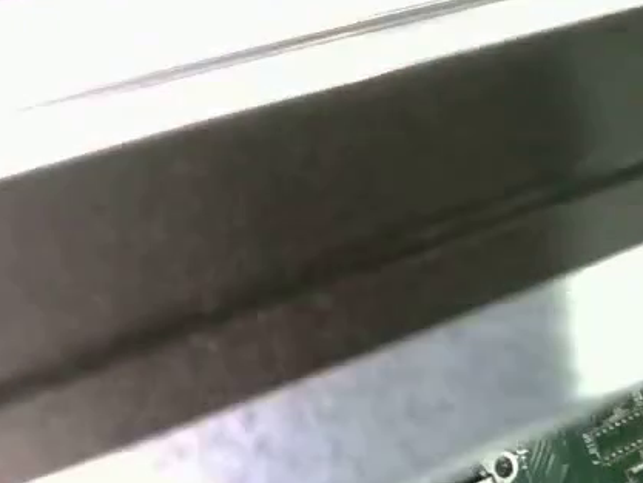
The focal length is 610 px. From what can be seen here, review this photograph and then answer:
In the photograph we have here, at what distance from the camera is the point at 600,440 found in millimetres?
185

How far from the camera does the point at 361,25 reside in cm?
21.5

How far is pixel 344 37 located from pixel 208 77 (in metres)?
0.05

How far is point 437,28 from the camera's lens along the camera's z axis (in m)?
0.22

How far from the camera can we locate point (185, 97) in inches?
7.94

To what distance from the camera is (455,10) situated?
0.726 feet

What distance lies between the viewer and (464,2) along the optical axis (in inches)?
8.75

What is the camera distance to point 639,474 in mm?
185

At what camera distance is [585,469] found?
18.3 centimetres

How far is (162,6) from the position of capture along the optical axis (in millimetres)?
205

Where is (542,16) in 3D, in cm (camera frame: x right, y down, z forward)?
(8.5, -8.7, 22.6)

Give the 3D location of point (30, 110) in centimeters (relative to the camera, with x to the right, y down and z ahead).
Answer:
(-9.1, -4.1, 19.4)

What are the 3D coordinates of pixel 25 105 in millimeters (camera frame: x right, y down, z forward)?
(-93, -43, 194)
